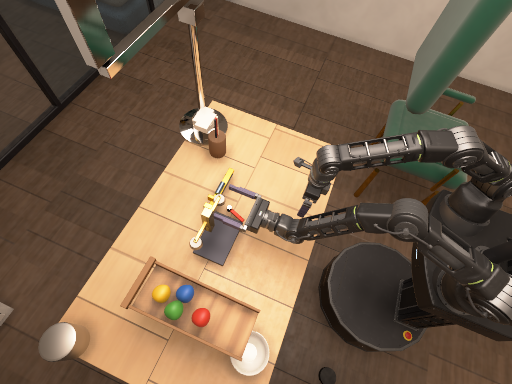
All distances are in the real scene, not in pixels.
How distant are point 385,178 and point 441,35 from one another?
119.5 cm

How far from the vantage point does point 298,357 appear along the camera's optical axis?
1.656m

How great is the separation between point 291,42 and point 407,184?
1870 millimetres

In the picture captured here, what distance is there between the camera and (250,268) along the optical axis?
104.6 cm

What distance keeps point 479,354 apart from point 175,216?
198.2 cm

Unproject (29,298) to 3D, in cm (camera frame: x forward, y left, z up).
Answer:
(168.3, 131.8, -62.0)

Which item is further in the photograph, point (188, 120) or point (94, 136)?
point (94, 136)

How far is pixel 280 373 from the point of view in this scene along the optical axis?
63.43 inches

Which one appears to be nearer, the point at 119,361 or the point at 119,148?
the point at 119,361

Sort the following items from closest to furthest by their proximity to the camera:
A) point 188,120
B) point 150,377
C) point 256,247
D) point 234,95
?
point 150,377
point 256,247
point 188,120
point 234,95

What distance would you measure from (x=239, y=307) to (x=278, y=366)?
101.2 centimetres

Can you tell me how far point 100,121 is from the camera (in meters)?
2.333

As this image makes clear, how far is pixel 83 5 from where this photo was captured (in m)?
0.521

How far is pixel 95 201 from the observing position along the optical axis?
2.003 meters

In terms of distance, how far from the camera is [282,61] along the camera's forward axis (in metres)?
2.873

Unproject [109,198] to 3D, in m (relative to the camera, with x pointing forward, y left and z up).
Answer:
(2.023, 1.025, -0.045)

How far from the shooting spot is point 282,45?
299.3 centimetres

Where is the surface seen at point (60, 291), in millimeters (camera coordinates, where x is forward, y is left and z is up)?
(1715, 1159, -590)

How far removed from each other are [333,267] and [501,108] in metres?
2.578

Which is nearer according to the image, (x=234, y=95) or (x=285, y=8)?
(x=234, y=95)

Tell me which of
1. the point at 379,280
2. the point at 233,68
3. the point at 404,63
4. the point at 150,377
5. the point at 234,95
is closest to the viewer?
the point at 150,377

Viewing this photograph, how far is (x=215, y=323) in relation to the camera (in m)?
0.830

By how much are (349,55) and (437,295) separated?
2.761 m
